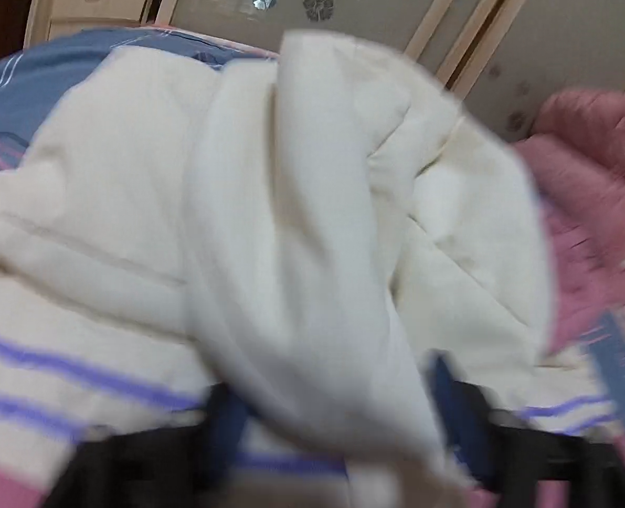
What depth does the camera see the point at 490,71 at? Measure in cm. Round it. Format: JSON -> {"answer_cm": 86}
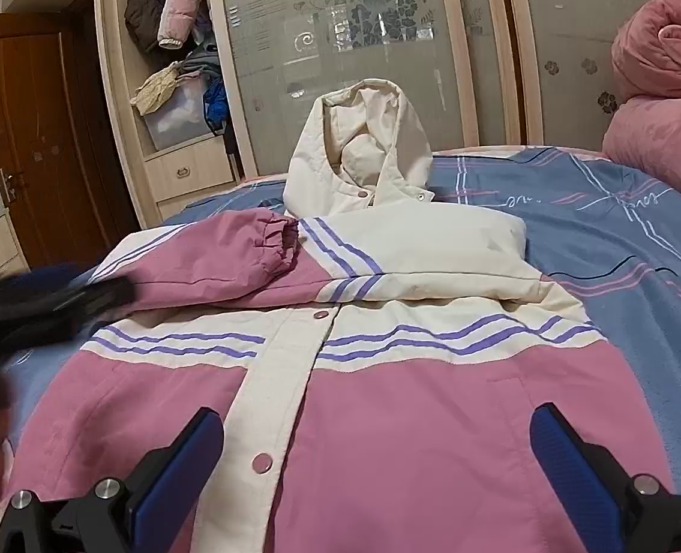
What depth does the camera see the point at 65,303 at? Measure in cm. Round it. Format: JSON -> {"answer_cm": 15}
